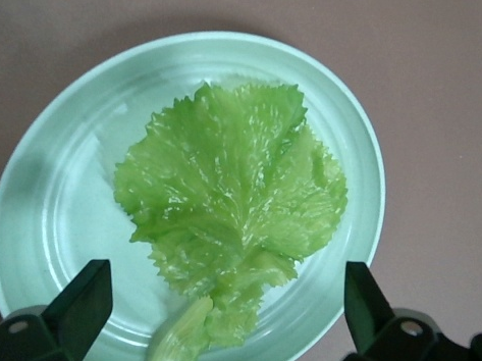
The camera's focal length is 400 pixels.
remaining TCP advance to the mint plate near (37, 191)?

About 0.4 inches.

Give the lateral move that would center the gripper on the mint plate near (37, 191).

Left: 3.3 inches.

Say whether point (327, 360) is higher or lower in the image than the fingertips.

Lower.

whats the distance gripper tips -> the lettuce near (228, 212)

About 1.9 inches.

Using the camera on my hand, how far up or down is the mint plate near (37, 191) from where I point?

Up: 1.4 inches.

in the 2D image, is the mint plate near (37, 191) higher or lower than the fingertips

Higher.

